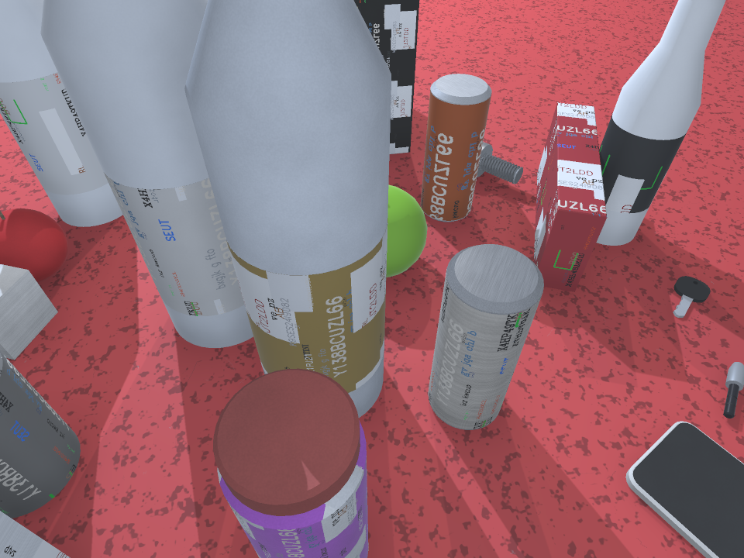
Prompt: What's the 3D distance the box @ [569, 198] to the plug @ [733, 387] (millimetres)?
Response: 183

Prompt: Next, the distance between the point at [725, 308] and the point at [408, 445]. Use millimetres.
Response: 306

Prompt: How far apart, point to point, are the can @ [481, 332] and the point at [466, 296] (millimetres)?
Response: 24

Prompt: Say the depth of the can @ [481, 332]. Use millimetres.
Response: 269

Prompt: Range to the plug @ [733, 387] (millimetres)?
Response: 364

